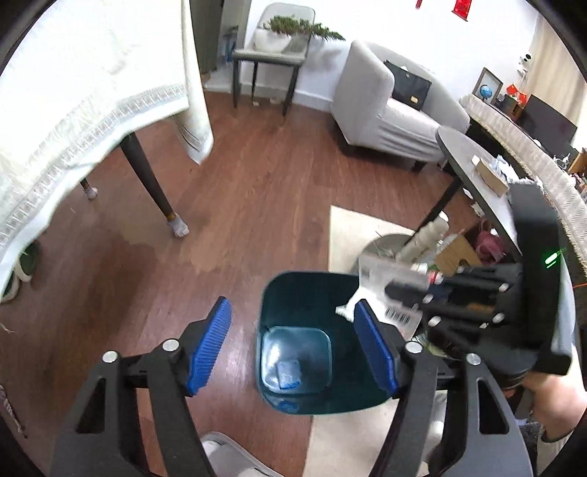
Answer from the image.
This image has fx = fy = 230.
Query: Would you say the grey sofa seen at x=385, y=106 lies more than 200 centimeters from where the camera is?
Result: nope
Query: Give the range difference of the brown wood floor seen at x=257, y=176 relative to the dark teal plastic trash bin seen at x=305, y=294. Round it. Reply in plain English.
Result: The brown wood floor seen at x=257, y=176 is farther by 47 centimeters.
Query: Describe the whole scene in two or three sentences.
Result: A black gripper with blue tips is held over a dark teal bin on a brown wood floor, with a crumpled, shiny wrapper-like item near it and a person's hand at the right edge. A table draped in a white cloth stands on the left, and a light grey armchair and a chair holding a potted plant are in the background. On the right is a dark-topped table with several items on it.
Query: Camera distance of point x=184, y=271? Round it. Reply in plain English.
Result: 61 centimeters from the camera.
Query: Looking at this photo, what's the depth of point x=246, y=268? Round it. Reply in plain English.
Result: Roughly 66 centimeters.
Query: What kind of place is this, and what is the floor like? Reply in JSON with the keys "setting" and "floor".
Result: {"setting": "a room in a home, like a living room", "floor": "brown wood-look planks"}
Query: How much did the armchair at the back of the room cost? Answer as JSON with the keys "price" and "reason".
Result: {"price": null, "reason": "I can't tell what the armchair cost from a photo."}
